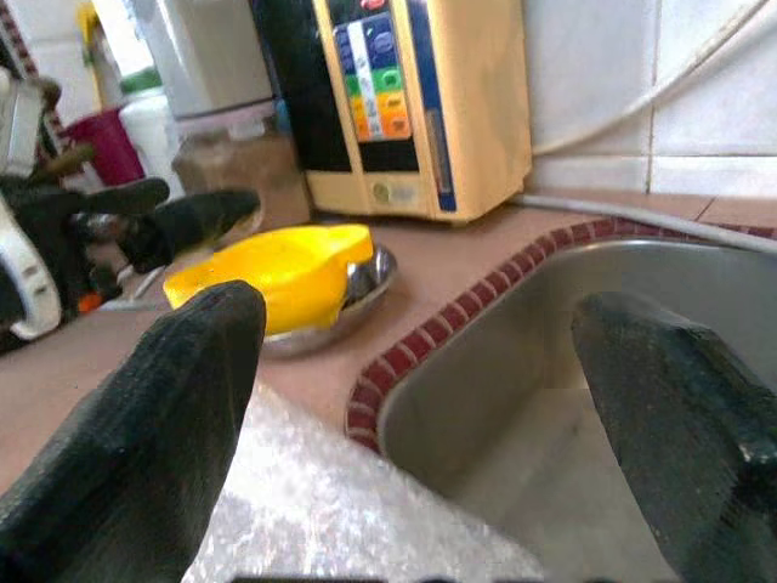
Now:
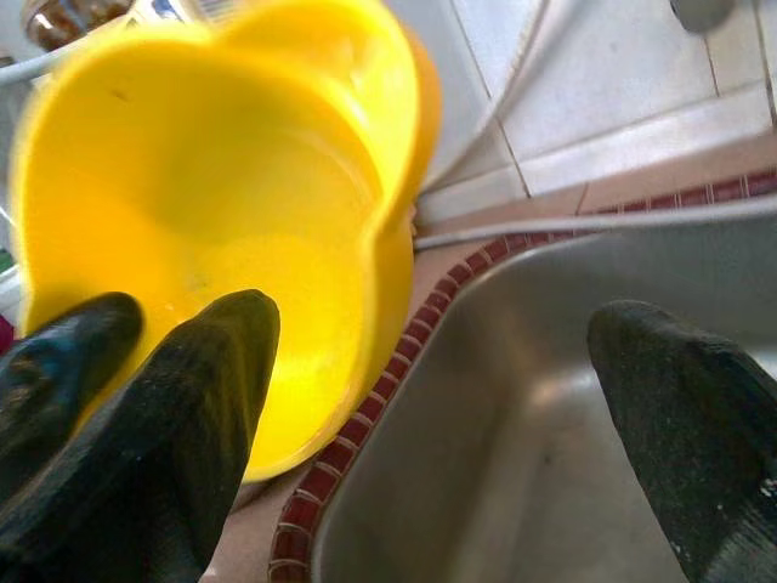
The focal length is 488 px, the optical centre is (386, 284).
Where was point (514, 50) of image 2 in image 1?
[705, 41]
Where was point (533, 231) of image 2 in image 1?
[646, 223]
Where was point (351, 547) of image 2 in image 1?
[406, 422]
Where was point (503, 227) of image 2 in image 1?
[616, 210]
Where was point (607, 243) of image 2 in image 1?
[718, 256]
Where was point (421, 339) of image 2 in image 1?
[512, 279]
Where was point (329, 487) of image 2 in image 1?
[405, 368]
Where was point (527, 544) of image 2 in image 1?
[535, 490]
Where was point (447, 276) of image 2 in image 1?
[549, 235]
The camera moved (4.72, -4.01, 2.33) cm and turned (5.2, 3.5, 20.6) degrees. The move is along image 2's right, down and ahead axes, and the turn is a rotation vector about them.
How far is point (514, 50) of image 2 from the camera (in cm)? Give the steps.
Same point in image 1: (705, 41)
Lens distortion: small
With the camera's turn undone = (705, 41) rotated by (-5.2, -3.5, -20.6) degrees = (562, 17)
Shift in x = 562 − 514 = 48 px
Pixels from centre = 562 − 386 = 176 px
Depth = (focal length × move right − pixels from centre × move ahead) ÷ shift = (488 × 4.72 − 176 × 2.33) ÷ 48 = (2303.36 − 410.08) ÷ 48 = 1893.28 ÷ 48 = 39.4 cm
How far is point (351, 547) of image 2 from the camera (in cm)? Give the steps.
Same point in image 1: (406, 422)
Lens distortion: small
With the camera's turn undone = (406, 422) rotated by (-5.2, -3.5, -20.6) degrees = (433, 459)
Shift in y = 459 − 547 = -88 px
Pixels from centre = 459 − 284 = 175 px
Depth = (focal length × move down − pixels from centre × move ahead) ÷ shift = (488 × (-4.01) − 175 × 2.33) ÷ (-88) = (-1956.88 − 407.75) ÷ (-88) = -2364.63 ÷ (-88) = 26.9 cm
